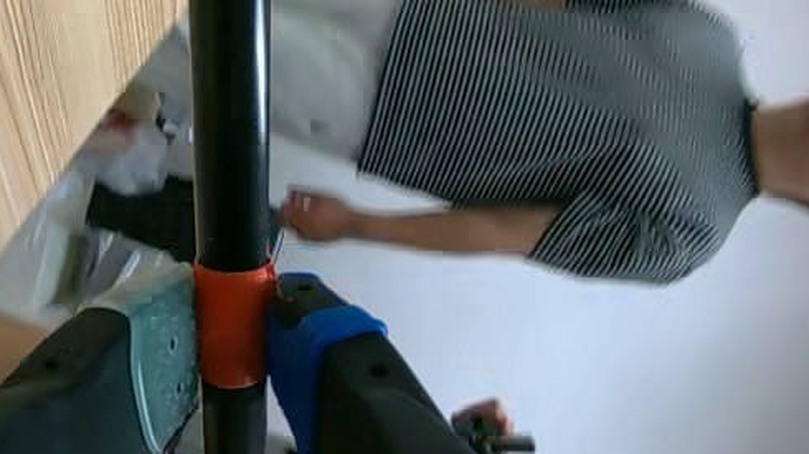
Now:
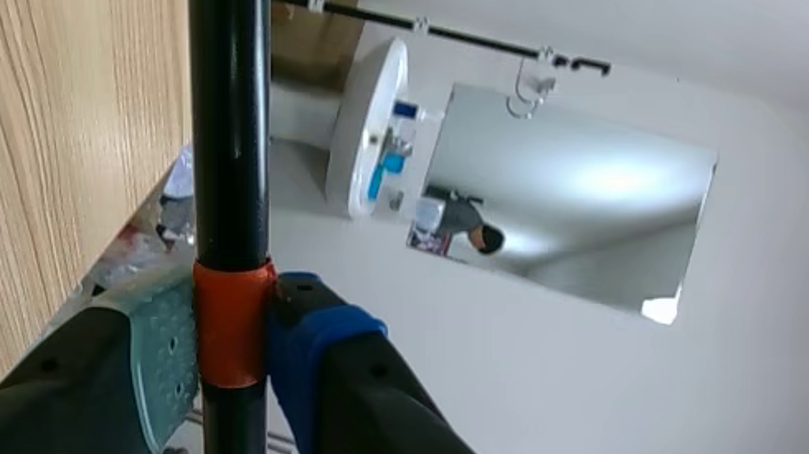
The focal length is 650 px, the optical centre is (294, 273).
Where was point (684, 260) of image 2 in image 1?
hidden
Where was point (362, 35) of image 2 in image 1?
out of view
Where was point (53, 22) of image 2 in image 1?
out of view
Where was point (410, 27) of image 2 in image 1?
out of view
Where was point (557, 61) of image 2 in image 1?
out of view
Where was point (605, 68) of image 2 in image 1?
out of view
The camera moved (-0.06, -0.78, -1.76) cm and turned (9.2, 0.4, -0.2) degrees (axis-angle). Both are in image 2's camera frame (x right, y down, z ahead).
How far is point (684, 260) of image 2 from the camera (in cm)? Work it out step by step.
In image 1: hidden, so can't triangulate
Estimated depth ~ 215.9 cm
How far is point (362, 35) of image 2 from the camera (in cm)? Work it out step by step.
In image 1: out of view, so can't triangulate
Estimated depth ~ 234.1 cm
